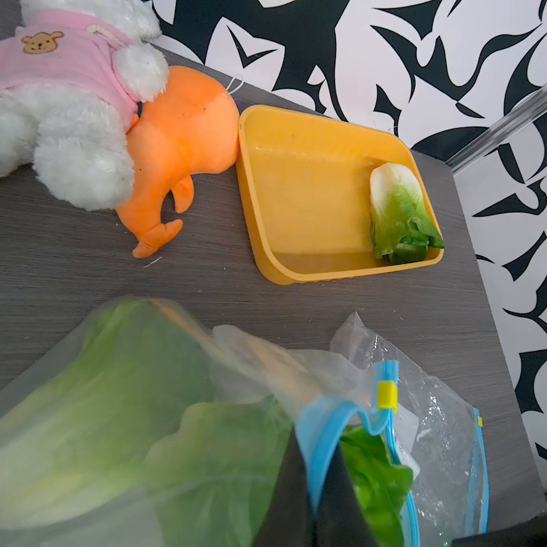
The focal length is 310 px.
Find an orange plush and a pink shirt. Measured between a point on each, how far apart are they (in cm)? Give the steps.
Orange plush: pixel (182, 137), depth ≈ 34.1 cm
Pink shirt: pixel (63, 48), depth ≈ 28.7 cm
Difference across the image ≈ 10.7 cm
Depth difference = 34.1 - 28.7 = 5.4 cm
Straight-line distance = √(difference across the image² + depth difference²) = √(10.7² + 5.4²) = 12.0 cm
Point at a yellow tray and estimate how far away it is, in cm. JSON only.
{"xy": [309, 158], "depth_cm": 53.2}
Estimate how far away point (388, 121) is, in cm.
68.1
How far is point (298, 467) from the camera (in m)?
0.073
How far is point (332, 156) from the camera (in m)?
0.556
